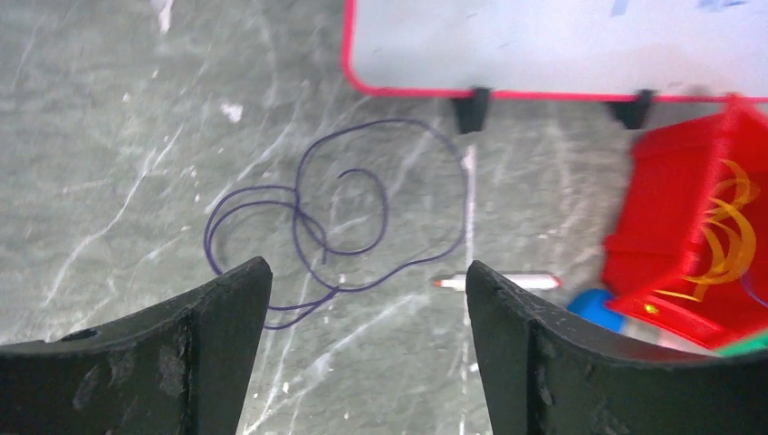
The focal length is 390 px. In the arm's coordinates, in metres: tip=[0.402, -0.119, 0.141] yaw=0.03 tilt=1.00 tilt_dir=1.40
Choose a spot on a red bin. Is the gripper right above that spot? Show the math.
Red bin: at (689, 235)
Going straight down, the gripper lands at: (319, 258)
Gap right in the picture ≈ 0.249 m
Gap up in the picture ≈ 0.019 m
Picture right, in the arm's axes = (cos(yaw), sin(yaw)) = (cos(0.03), sin(0.03)) = (1.000, 0.030)
Picture up, in the arm's axes = (-sin(yaw), cos(yaw)) = (-0.030, 1.000)
Move = gap right × picture right + gap up × picture up = 0.249 × (1.000, 0.030) + 0.019 × (-0.030, 1.000) = (0.248, 0.026) m
Goal = tip + move = (0.402, -0.119) + (0.248, 0.026) = (0.650, -0.093) m
Length of the move = √(0.248² + 0.026²) = 0.249 m
Lined up (within 0.02 m)? 0.249 ≥ 0.02, so no
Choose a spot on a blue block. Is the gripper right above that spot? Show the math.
Blue block: at (588, 304)
Going straight down, the gripper lands at: (319, 258)
Gap right in the picture ≈ 0.218 m
Gap up in the picture ≈ -0.037 m
Picture right, in the arm's axes = (cos(yaw), sin(yaw)) = (cos(0.03), sin(0.03)) = (1.000, 0.030)
Picture up, in the arm's axes = (-sin(yaw), cos(yaw)) = (-0.030, 1.000)
Move = gap right × picture right + gap up × picture up = 0.218 × (1.000, 0.030) + (-0.037) × (-0.030, 1.000) = (0.219, -0.030) m
Goal = tip + move = (0.402, -0.119) + (0.219, -0.030) = (0.621, -0.149) m
Length of the move = √(0.219² + (-0.030)²) = 0.221 m
Lined up (within 0.02 m)? 0.221 ≥ 0.02, so no
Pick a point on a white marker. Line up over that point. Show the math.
White marker: at (452, 283)
Going straight down, the gripper lands at: (319, 258)
Gap right in the picture ≈ 0.100 m
Gap up in the picture ≈ -0.018 m
Picture right, in the arm's axes = (cos(yaw), sin(yaw)) = (cos(0.03), sin(0.03)) = (1.000, 0.030)
Picture up, in the arm's axes = (-sin(yaw), cos(yaw)) = (-0.030, 1.000)
Move = gap right × picture right + gap up × picture up = 0.100 × (1.000, 0.030) + (-0.018) × (-0.030, 1.000) = (0.101, -0.015) m
Goal = tip + move = (0.402, -0.119) + (0.101, -0.015) = (0.503, -0.134) m
Length of the move = √(0.101² + (-0.015)²) = 0.102 m
Lined up before moving (within 0.02 m)? 0.102 ≥ 0.02, so no
